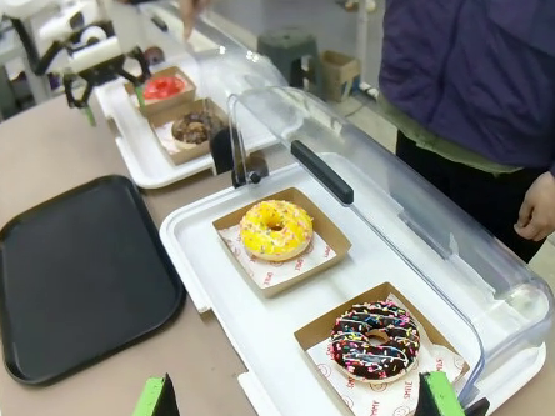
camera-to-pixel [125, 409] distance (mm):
447
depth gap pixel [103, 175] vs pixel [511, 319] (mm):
453
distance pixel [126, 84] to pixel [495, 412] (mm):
941
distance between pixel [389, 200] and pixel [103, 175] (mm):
551
